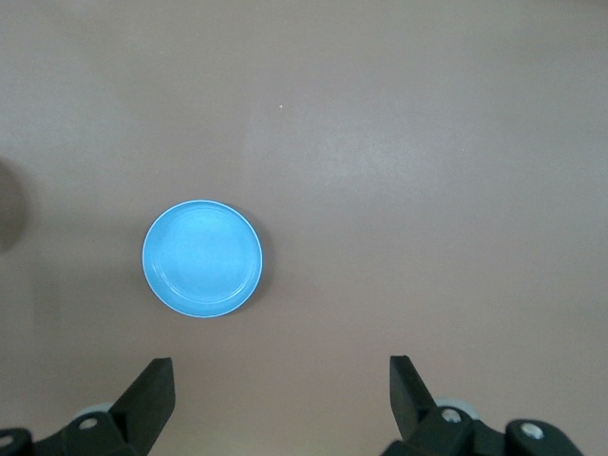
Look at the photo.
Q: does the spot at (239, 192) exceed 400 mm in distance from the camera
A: yes
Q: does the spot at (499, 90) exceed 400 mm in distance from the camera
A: yes
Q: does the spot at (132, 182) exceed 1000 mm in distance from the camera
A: no
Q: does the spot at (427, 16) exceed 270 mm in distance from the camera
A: yes
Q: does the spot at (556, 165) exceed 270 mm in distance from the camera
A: yes
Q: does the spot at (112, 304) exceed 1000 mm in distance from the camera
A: no
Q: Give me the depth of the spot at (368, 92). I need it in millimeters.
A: 602
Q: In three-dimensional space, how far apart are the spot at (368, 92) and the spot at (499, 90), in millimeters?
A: 219
